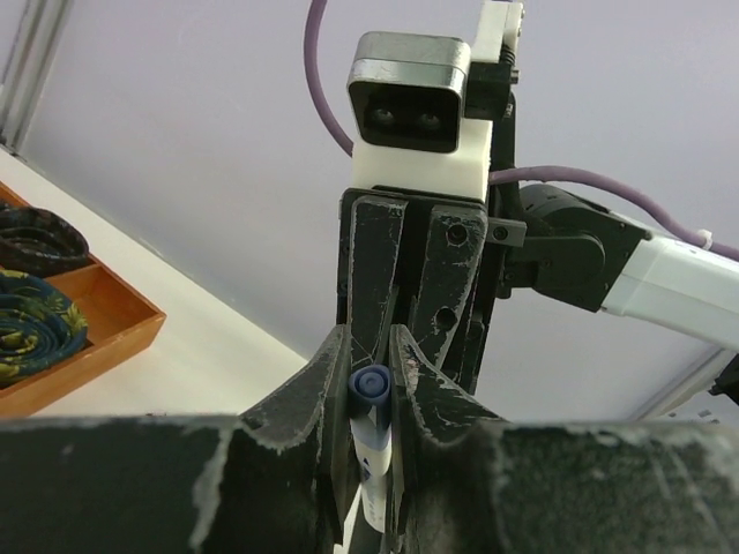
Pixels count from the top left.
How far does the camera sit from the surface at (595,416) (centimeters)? From where the picture was taken, the surface at (595,416) is about 69.0 centimeters away.
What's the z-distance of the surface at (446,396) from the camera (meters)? The estimated depth of the surface at (446,396) from the camera is 0.087 meters.
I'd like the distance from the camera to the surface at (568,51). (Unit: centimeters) The surface at (568,51) lies at roughly 52.6 centimeters from the camera.
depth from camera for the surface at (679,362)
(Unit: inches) The surface at (679,362) lies at roughly 25.2 inches from the camera.
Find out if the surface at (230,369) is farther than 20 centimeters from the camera yes
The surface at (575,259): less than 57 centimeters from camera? yes
